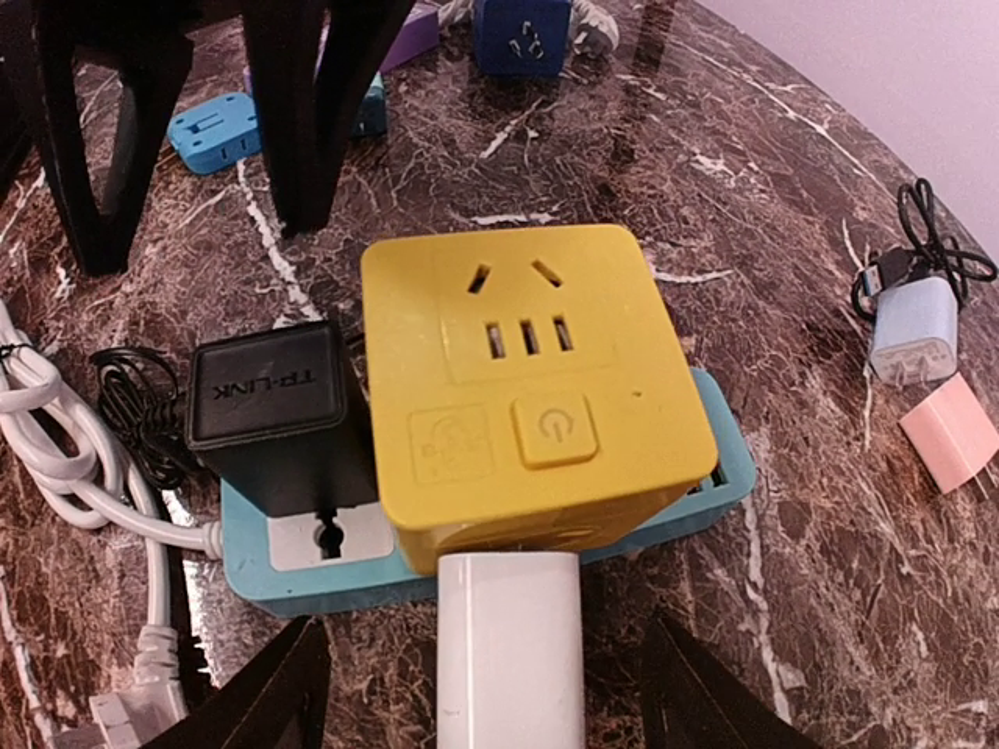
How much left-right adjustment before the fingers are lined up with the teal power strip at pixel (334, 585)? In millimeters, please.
39mm to the left.

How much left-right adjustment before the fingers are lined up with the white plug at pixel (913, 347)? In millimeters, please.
190mm to the right.

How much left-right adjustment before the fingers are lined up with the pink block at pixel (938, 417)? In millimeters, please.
196mm to the right.

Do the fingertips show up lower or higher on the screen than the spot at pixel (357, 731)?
Higher.

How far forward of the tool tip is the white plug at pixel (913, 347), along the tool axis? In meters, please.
About 0.111m.

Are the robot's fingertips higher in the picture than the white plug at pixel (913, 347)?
No.

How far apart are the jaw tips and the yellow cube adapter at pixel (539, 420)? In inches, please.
About 1.8in.

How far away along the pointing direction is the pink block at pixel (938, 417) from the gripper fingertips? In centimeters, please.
About 8.8cm.

